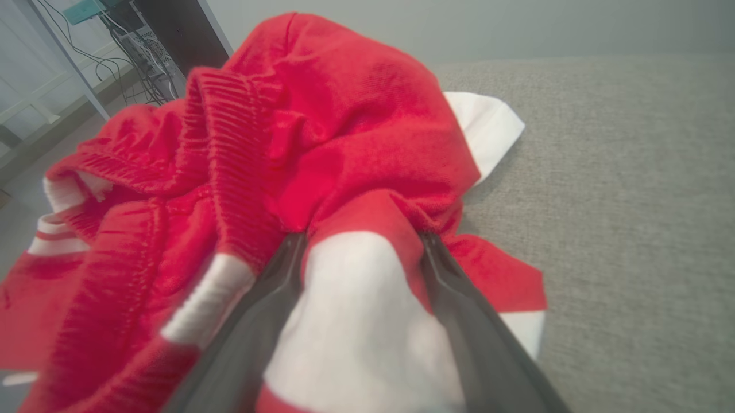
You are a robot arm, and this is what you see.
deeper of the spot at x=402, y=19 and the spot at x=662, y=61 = spot at x=402, y=19
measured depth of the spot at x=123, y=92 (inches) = 57
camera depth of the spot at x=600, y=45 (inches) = 15
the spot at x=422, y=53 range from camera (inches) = 20
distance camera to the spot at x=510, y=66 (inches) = 8
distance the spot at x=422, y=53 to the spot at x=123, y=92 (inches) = 68
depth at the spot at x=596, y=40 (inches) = 15
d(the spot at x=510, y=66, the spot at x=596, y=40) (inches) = 13
